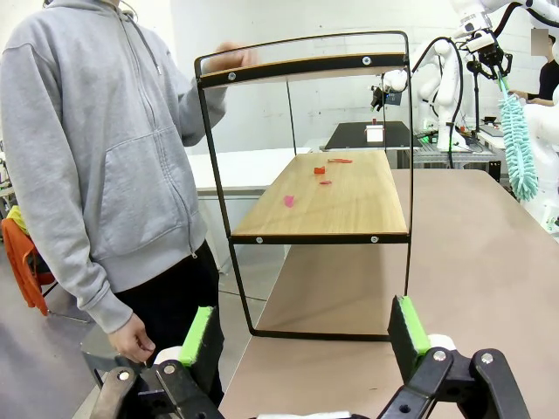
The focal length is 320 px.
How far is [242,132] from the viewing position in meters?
2.852

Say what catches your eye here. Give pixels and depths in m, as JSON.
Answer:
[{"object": "grey hoodie", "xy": [96, 148], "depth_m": 0.458}]

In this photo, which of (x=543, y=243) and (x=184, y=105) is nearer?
(x=543, y=243)

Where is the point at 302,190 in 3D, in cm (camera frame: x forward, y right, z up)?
(46.4, 3.2, 3.5)

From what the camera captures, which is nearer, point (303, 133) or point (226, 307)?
point (226, 307)

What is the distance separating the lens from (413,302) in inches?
17.22

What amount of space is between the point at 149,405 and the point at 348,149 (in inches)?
71.84

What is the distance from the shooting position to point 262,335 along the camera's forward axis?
41.6 centimetres

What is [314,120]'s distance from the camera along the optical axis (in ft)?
11.324

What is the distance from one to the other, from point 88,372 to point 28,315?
958 mm

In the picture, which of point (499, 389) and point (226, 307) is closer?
point (499, 389)

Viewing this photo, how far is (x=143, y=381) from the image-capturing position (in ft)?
0.305

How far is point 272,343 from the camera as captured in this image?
0.402m

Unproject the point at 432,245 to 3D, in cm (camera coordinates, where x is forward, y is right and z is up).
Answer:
(57.3, 29.9, -6.2)

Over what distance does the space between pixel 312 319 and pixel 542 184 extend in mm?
853

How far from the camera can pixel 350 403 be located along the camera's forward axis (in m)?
0.298

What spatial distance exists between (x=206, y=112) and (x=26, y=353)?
2.080 m

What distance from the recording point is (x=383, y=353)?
35.7 cm
